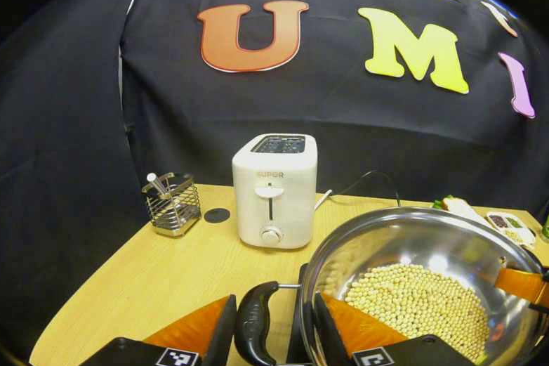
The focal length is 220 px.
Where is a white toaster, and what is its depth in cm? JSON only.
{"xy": [273, 164], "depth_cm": 26.9}
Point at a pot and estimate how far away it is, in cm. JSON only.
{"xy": [423, 236], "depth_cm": 23.6}
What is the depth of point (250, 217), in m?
0.308
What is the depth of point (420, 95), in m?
0.454
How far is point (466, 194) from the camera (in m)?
0.541
